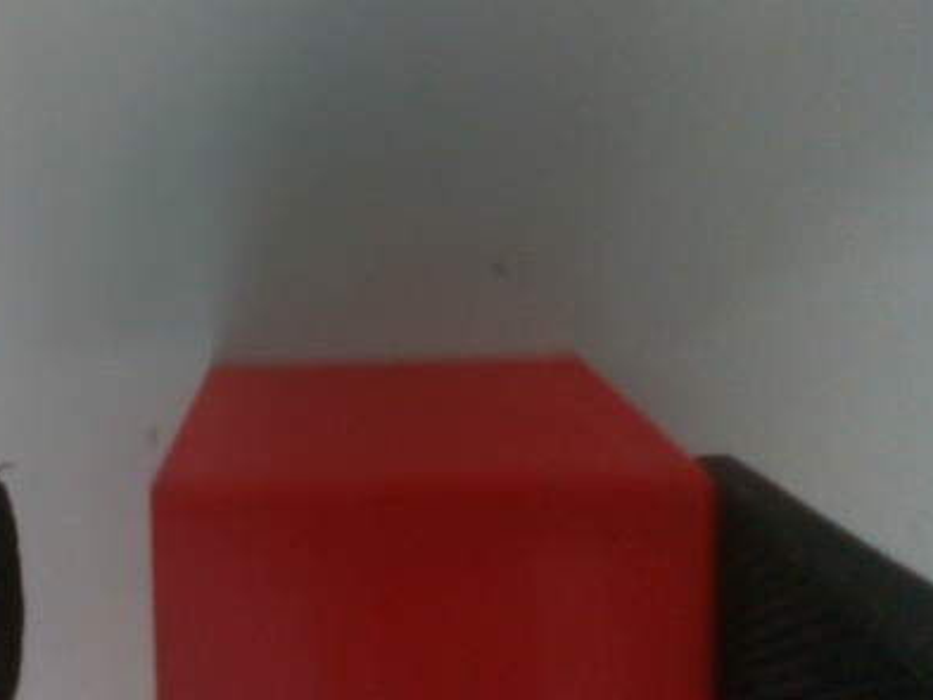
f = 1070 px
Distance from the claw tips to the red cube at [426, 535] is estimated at 18 mm.
